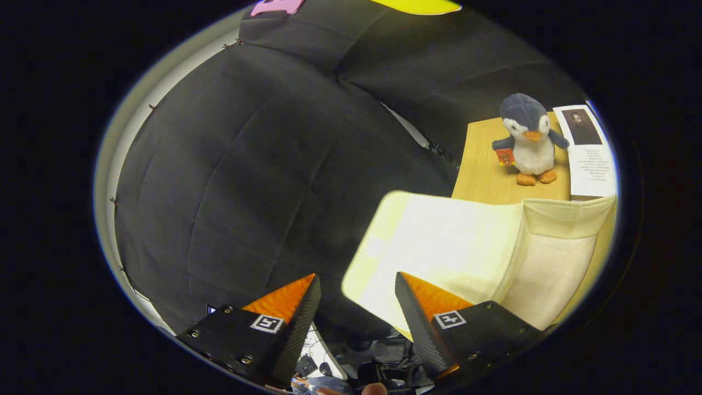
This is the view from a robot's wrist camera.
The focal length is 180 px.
nearer the camera, the surface at 476,200 or the surface at 375,102 = surface at 476,200
the surface at 236,278 depth value (mm) = 549
depth to the surface at 258,288 (mm) = 597
nearer the camera, the surface at 307,150 or the surface at 486,155 = surface at 486,155
